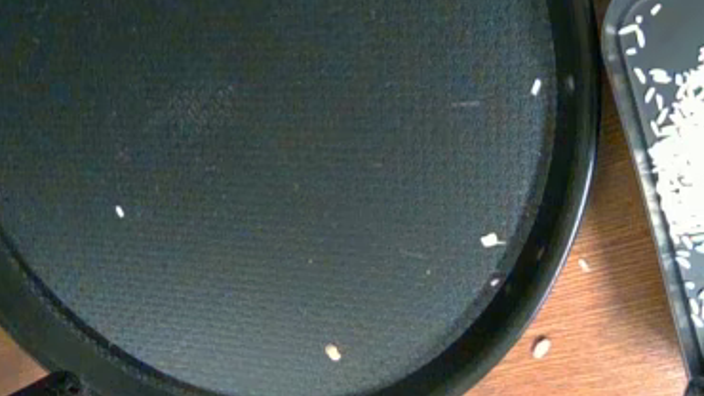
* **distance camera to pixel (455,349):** 293 mm
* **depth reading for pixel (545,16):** 247 mm
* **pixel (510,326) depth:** 269 mm
